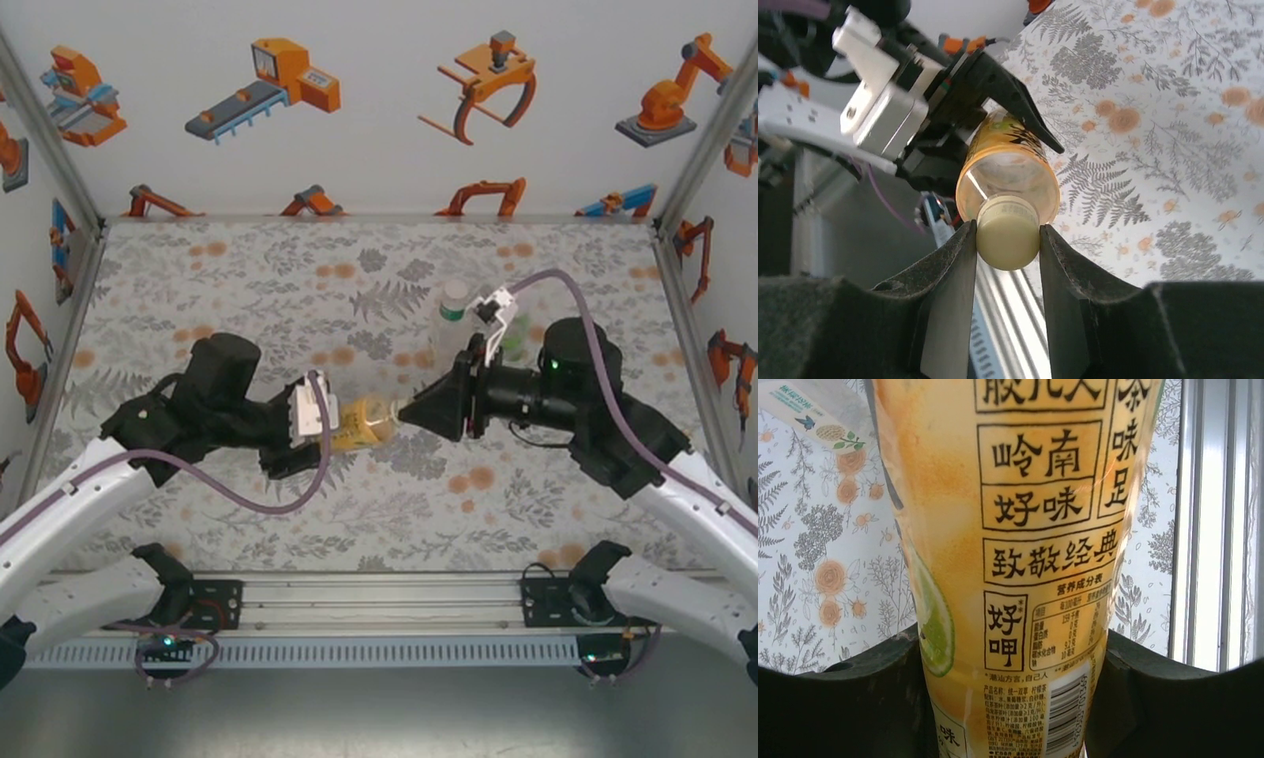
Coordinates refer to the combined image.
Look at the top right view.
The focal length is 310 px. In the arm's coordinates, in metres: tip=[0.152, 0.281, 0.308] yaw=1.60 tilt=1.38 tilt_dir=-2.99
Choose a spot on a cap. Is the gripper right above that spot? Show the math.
Cap: at (1008, 235)
Going straight down, the gripper lands at: (1008, 228)
Error right in the picture ≈ 0.004 m
Error up in the picture ≈ -0.006 m
Picture right, in the arm's axes = (cos(yaw), sin(yaw)) = (cos(1.60), sin(1.60)) = (-0.029, 1.000)
Picture up, in the arm's axes = (-sin(yaw), cos(yaw)) = (-1.000, -0.029)
Move = error right × picture right + error up × picture up = 0.004 × (-0.029, 1.000) + (-0.006) × (-1.000, -0.029) = (0.006, 0.004) m
Goal = tip + move = (0.152, 0.281) + (0.006, 0.004) = (0.158, 0.285) m
Distance to move = √(0.006² + 0.004²) = 0.007 m
Lined up (within 0.02 m)? 0.007 < 0.02, so yes
